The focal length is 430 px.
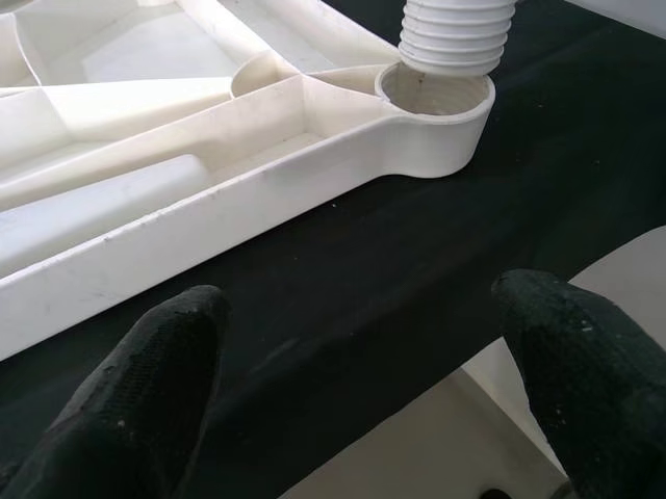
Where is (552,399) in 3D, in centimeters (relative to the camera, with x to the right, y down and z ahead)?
(3.9, 2.7, 7.5)

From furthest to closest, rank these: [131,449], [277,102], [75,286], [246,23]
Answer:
[246,23] → [277,102] → [75,286] → [131,449]

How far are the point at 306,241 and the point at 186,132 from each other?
0.279 ft

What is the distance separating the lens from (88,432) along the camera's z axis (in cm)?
5.7

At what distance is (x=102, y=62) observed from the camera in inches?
11.59

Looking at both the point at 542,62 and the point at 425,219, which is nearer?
the point at 425,219

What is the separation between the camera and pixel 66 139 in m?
0.242

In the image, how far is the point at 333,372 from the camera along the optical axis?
0.167 meters

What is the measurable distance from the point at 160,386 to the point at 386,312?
12.3 cm

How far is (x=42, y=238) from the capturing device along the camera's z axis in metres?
0.158

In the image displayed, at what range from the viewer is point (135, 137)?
0.207 metres

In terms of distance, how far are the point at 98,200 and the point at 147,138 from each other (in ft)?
0.174

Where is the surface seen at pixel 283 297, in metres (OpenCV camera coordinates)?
(-0.022, 0.020, 0.180)

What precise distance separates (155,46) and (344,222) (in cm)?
21.9

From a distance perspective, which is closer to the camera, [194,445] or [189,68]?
[194,445]

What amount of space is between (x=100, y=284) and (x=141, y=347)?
0.381 feet

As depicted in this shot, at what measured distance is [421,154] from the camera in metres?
0.208

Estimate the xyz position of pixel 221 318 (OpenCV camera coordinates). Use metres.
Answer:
(-0.024, 0.015, 0.090)

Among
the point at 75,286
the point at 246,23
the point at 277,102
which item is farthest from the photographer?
the point at 246,23

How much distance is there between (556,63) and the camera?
0.910 ft

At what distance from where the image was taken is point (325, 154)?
191mm

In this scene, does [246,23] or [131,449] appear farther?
[246,23]

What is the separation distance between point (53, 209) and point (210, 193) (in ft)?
0.199
